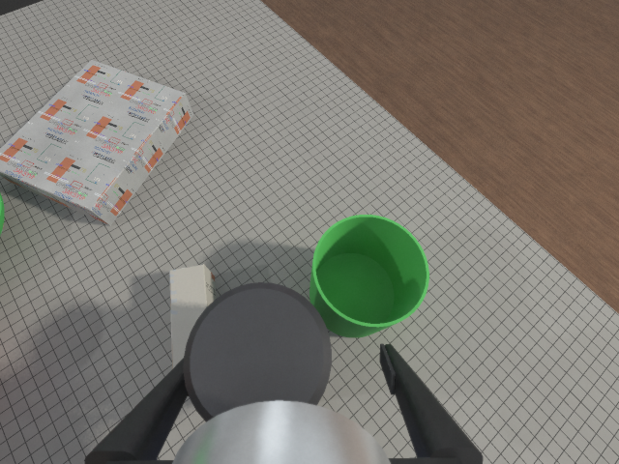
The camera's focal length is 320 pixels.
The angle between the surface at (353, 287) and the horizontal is 0°.
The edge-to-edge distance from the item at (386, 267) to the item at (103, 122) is 7 in.
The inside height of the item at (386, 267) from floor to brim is 3 in.
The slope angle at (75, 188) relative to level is 0°.
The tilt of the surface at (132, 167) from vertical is 1°.
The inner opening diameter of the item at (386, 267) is 3 in.
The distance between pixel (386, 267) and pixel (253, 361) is 6 in.
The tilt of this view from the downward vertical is 24°.
